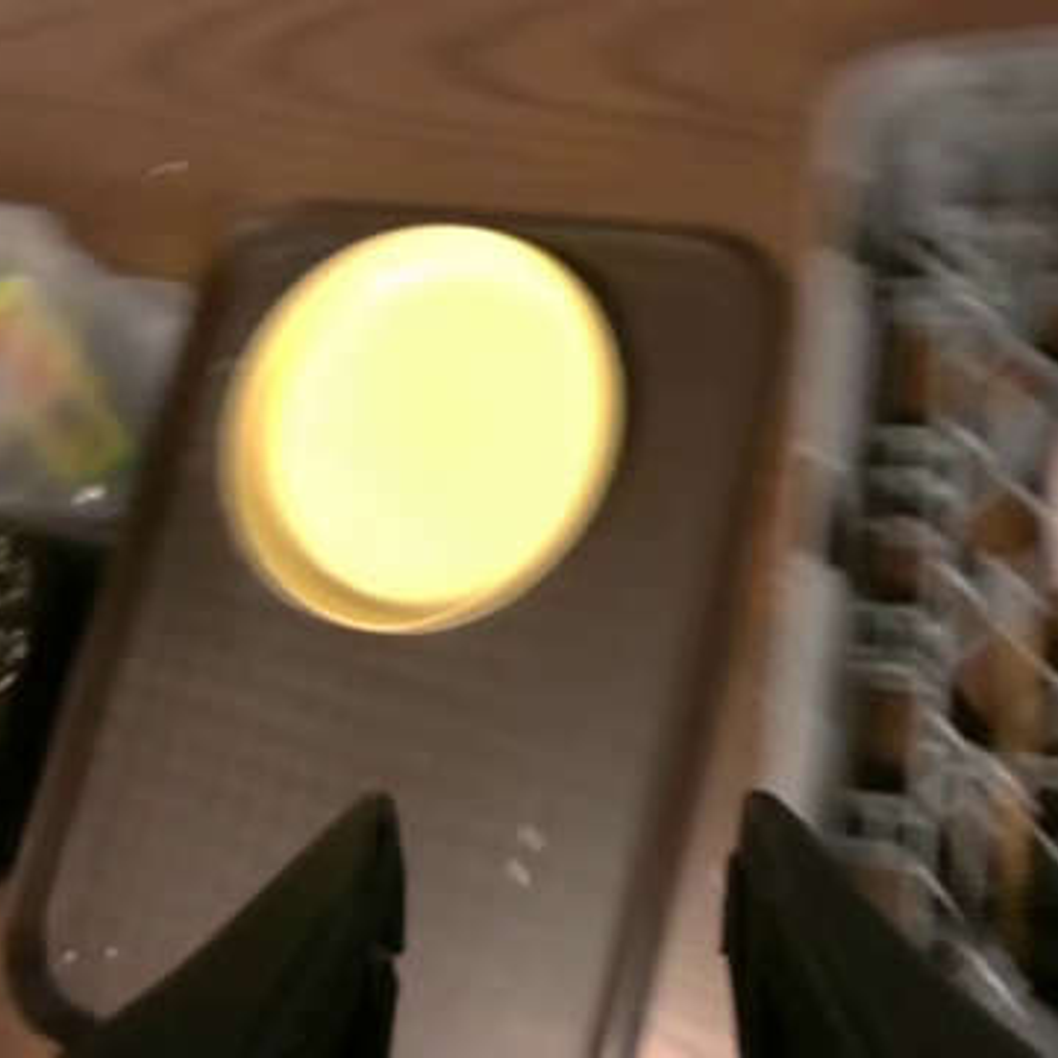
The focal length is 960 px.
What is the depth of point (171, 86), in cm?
55.2
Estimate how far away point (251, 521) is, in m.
0.438
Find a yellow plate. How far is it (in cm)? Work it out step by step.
Position in the image: (424, 401)
Edges: (421, 227), (421, 630)
Span in pixels = 630 - 227 = 403 px
Actual span ≈ 18.7 cm
Distance = focal length · actual span / span in pixels = 960 · 18.7 / 403 = 44.5 cm
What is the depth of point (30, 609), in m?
0.495
